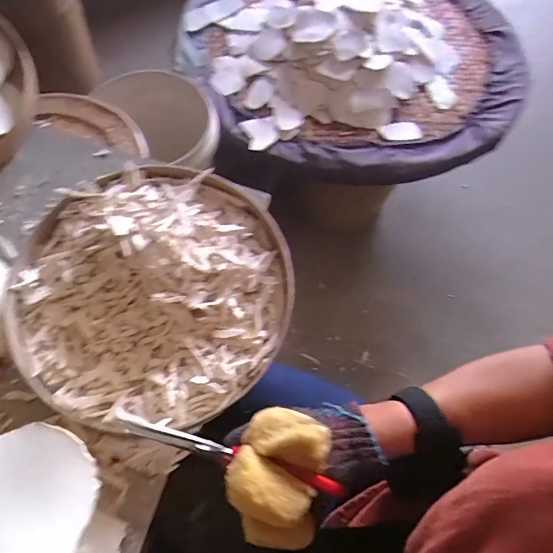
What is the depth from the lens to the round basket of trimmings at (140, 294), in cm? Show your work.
Edges: (6, 296), (293, 296)
Physical span parallel to the image plane ≈ 31.6 cm
Span in the image = 293 - 6 = 287 px
Focal length ≈ 390 px
Distance from the camera = focal length × physical span / span in the image = 390 × 31.6 / 287 = 42.9 cm
